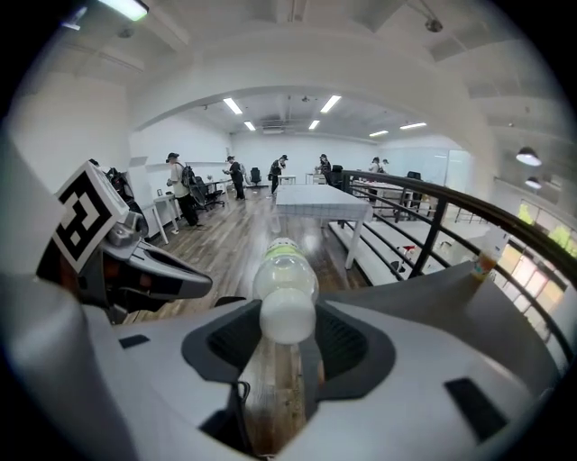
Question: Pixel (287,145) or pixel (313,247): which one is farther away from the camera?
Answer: pixel (287,145)

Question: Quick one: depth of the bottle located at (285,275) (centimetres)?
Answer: 10 cm

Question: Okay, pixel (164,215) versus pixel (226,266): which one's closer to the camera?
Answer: pixel (226,266)

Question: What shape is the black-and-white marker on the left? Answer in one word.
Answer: Square

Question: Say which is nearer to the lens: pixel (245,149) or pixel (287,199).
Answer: pixel (287,199)

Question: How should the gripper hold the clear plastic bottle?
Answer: Gently, without crushing it.

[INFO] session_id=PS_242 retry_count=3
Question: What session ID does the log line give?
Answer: The session ID is PS_242.

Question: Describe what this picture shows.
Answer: A gripper holds a clear bottle in a bright, white-walled room with a wooden floor, a white table, a dark railing and several people standing in the background.

